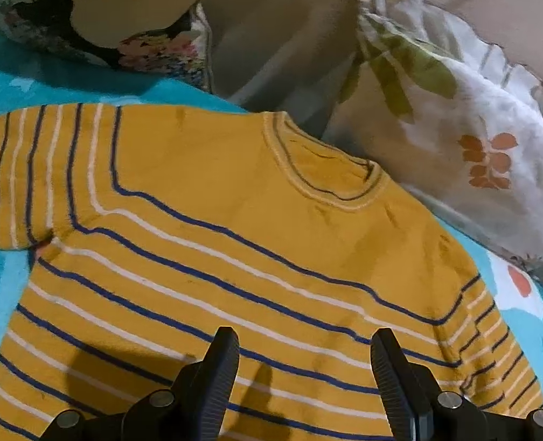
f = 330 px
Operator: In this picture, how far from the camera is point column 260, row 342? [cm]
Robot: Approximately 23.2 cm
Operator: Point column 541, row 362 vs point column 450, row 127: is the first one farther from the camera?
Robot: Yes
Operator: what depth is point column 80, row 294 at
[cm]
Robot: Approximately 19.8 cm
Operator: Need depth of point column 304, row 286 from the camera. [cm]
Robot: Approximately 26.1 cm
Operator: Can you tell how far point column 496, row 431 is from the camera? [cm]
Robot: Approximately 5.5 cm
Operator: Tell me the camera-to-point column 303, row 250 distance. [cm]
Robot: Approximately 28.0 cm
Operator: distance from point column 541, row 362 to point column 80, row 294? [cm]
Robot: Approximately 55.1 cm
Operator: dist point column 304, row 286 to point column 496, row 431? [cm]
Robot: Approximately 20.8 cm
